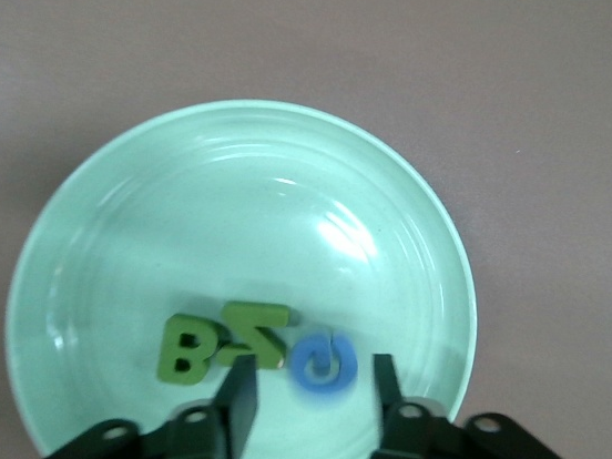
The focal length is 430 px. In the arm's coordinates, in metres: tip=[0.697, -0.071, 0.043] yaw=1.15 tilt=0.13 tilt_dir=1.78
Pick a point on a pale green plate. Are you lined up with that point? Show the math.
Pale green plate: at (254, 201)
Going straight down, the gripper lands at: (309, 345)
Gap right in the image ≈ -0.024 m
Gap up in the image ≈ 0.067 m
Image right, in the arm's axes = (cos(yaw), sin(yaw)) = (cos(1.15), sin(1.15)) = (0.408, 0.913)
Image up, in the arm's axes = (-sin(yaw), cos(yaw)) = (-0.913, 0.408)
Move = gap right × image right + gap up × image up = -0.024 × (0.408, 0.913) + 0.067 × (-0.913, 0.408) = (-0.071, 0.005) m
New position = tip + move = (0.697, -0.071) + (-0.071, 0.005) = (0.626, -0.066) m
Length of the move = √((-0.071)² + 0.005²) = 0.071 m
Lined up (within 0.02 m)? 0.071 ≥ 0.02, so no
